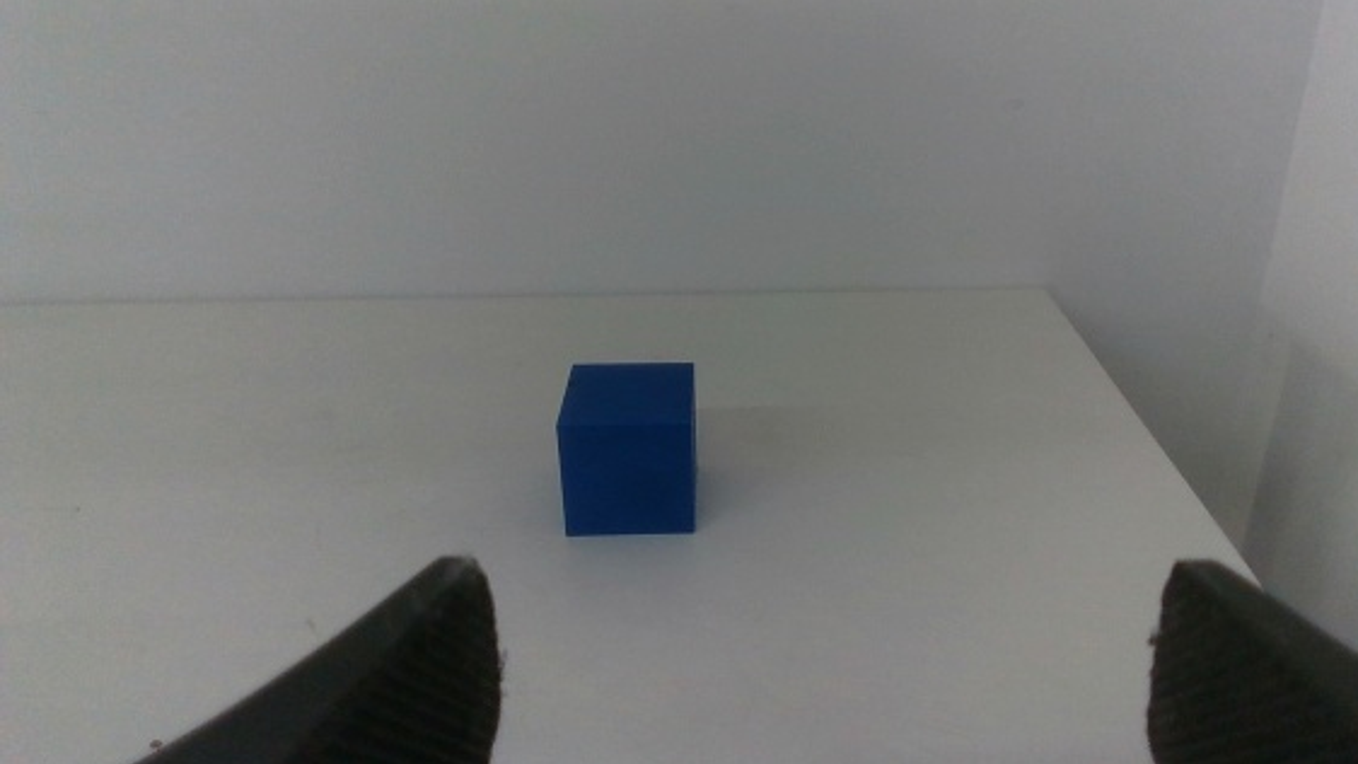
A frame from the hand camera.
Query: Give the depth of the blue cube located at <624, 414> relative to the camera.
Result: approximately 40.9 centimeters
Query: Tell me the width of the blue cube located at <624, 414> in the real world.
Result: approximately 5.0 centimeters
